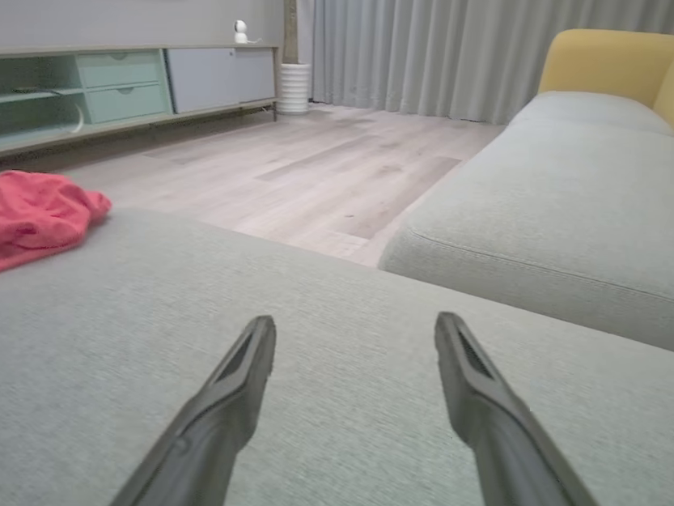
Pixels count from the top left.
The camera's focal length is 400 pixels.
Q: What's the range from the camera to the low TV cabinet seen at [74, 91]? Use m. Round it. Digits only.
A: 1.9
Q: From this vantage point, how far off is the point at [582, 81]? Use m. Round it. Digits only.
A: 2.3
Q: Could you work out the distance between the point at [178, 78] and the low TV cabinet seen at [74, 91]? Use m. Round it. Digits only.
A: 0.6
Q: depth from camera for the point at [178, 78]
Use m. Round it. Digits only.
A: 2.3
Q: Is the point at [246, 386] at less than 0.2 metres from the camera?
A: yes
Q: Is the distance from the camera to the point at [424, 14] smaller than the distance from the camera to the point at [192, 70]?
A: no
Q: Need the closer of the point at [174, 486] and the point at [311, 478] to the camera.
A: point at [174, 486]
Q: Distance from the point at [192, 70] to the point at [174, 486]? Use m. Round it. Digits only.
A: 2.6
